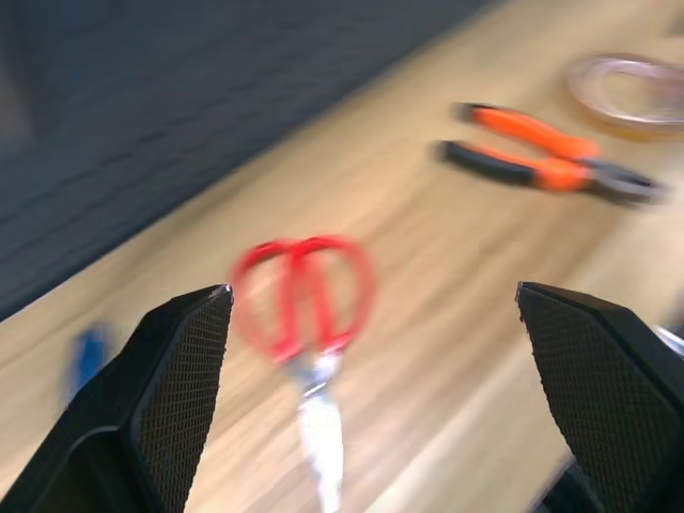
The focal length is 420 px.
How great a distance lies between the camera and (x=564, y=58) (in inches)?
15.77

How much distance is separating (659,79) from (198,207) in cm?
42.0

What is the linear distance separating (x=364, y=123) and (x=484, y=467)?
10.76 inches

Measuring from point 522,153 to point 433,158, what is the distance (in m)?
0.072

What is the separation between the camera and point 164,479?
66 mm

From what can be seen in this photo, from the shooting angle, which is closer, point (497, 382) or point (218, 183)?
point (497, 382)

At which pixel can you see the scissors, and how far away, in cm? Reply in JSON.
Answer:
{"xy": [305, 294], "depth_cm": 27.7}

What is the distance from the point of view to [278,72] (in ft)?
1.035

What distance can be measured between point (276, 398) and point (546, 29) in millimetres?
443

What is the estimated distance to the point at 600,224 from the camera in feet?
0.968

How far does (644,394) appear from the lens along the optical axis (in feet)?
0.206

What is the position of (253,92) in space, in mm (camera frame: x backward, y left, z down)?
(-311, 66, -124)

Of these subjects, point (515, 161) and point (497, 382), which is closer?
point (497, 382)

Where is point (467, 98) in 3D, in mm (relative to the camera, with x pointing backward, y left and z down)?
(-373, -111, -143)

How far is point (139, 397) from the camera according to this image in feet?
0.202

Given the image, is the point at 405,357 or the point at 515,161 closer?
the point at 405,357

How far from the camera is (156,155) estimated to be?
0.284m

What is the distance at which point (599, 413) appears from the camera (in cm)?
7.4
